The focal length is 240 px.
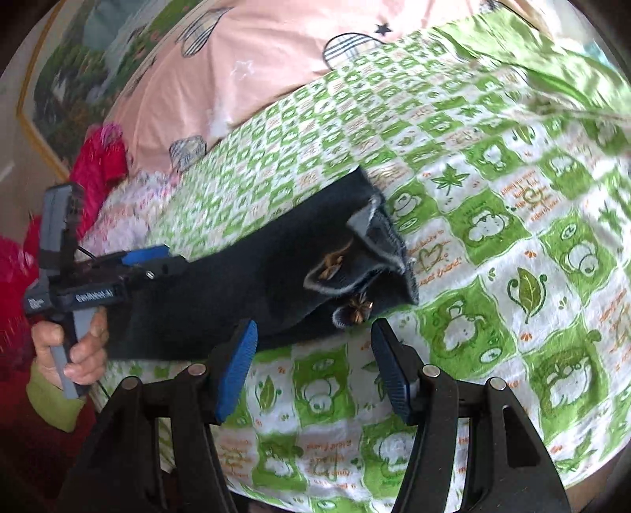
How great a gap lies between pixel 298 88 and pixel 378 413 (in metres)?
0.640

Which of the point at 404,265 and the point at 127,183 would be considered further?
the point at 127,183

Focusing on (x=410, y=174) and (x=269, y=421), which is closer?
(x=269, y=421)

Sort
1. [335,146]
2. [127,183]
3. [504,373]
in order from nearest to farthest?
[504,373], [335,146], [127,183]

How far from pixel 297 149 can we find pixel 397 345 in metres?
0.368

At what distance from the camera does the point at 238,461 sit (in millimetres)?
122

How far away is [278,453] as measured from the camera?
0.377 feet

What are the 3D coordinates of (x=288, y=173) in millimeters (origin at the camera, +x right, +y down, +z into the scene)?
(-34, -126, 335)

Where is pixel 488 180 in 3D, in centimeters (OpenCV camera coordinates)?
(11.9, -5.4, 12.7)

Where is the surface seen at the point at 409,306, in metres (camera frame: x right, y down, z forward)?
(0.052, 0.025, 0.122)

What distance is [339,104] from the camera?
0.401 meters

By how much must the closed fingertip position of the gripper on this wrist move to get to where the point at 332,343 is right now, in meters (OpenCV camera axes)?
(0.011, 0.013, 0.011)

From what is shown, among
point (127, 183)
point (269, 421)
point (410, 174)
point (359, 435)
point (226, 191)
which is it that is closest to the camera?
point (359, 435)

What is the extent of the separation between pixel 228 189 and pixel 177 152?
38.6 centimetres

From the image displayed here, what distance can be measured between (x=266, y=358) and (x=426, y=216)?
0.485 ft

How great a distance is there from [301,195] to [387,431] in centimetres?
24.1

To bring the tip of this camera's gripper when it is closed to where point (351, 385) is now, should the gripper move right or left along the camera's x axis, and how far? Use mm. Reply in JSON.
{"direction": "right", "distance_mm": 20}

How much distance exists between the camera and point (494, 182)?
12.3 centimetres

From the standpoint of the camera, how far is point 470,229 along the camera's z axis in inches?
4.75

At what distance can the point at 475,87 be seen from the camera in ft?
0.659

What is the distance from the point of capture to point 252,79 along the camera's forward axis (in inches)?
18.39

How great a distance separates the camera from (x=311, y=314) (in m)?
0.148

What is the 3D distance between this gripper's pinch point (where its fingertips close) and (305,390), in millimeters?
42

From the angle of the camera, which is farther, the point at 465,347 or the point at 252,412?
the point at 252,412

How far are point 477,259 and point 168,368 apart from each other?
29.8cm

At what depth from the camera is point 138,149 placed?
600 mm

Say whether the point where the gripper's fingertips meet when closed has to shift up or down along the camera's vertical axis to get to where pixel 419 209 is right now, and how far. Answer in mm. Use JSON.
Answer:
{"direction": "up", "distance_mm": 72}
